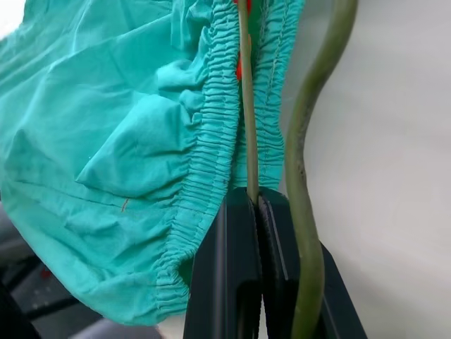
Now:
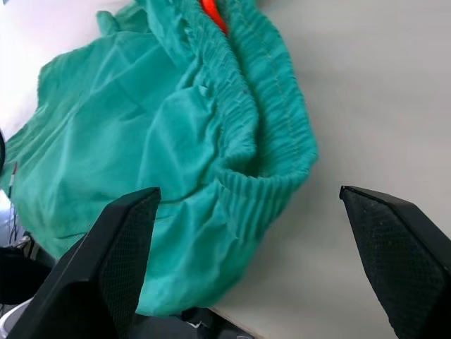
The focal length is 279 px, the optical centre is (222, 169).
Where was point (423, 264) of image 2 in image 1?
on the gripper
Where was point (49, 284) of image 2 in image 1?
on the gripper
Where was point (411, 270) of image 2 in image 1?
on the gripper
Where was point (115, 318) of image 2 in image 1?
on the gripper
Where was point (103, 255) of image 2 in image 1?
on the gripper
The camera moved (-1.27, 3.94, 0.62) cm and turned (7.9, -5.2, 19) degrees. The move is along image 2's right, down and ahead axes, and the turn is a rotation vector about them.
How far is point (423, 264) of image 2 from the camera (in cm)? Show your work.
Match in image 1: it moves with the camera, so can't triangulate
Estimated depth ≈ 6.1 cm
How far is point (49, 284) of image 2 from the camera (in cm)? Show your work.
Match in image 1: it moves with the camera, so can't triangulate
Estimated depth ≈ 5.6 cm
